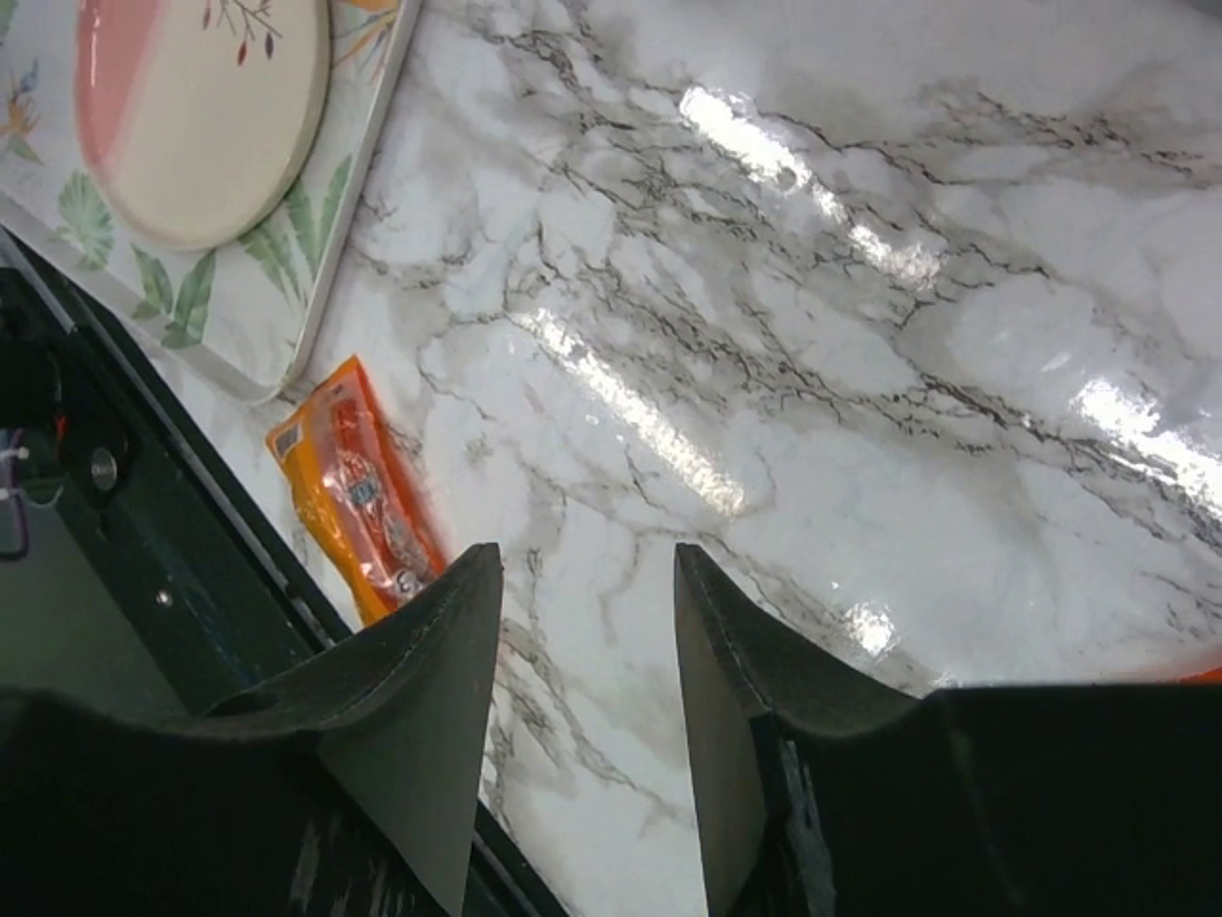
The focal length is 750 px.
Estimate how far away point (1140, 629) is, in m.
0.25
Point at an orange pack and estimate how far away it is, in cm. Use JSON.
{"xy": [354, 495], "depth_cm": 38.0}
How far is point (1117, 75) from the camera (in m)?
0.24
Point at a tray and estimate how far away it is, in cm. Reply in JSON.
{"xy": [235, 306], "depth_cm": 44.0}
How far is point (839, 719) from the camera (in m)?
0.07
